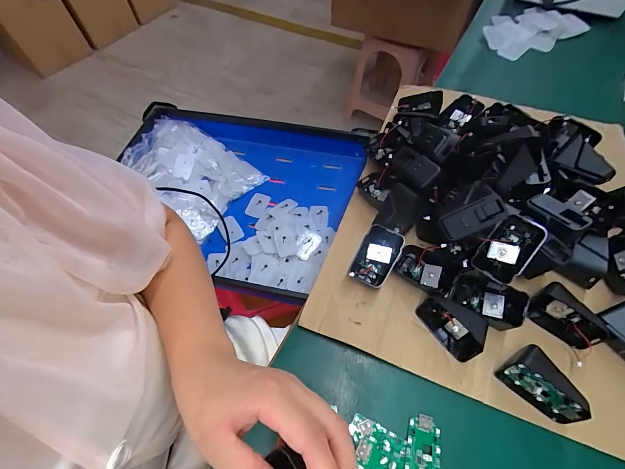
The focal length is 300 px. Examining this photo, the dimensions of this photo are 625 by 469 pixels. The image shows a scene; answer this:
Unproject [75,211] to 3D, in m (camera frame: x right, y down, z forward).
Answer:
(-0.151, -0.014, 0.194)

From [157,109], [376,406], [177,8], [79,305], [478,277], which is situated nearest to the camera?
[79,305]

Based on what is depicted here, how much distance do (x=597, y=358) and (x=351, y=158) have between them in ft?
2.143

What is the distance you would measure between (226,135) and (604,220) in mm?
829

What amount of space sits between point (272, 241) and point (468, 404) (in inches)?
18.90

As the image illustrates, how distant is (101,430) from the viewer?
16.8 centimetres

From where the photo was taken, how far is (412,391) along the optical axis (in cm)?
30.9

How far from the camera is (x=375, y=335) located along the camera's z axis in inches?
12.84

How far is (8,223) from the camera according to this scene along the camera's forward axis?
6.28 inches

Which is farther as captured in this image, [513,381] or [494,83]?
[494,83]

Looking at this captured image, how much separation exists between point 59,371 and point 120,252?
0.303ft

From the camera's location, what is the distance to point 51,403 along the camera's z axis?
150 mm

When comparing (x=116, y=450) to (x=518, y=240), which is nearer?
(x=116, y=450)

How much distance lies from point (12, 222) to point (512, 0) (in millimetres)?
1136

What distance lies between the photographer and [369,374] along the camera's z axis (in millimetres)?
321

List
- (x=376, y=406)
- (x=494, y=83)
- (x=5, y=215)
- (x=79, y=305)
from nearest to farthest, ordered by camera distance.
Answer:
1. (x=5, y=215)
2. (x=79, y=305)
3. (x=376, y=406)
4. (x=494, y=83)

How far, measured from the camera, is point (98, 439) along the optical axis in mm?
169

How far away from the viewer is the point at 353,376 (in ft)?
1.045

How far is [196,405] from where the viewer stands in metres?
0.189

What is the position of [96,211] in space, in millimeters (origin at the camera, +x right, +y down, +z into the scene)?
(-147, -15, 206)

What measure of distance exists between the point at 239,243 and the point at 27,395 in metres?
0.548

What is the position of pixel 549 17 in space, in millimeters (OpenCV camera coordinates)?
(545, -498, 703)

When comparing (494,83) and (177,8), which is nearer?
(494,83)
